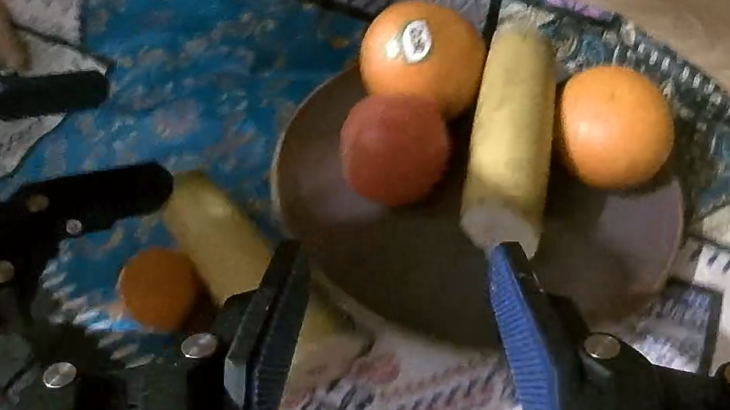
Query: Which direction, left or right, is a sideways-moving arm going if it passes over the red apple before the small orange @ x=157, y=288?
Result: left
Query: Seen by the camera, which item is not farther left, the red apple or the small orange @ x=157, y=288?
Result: the red apple
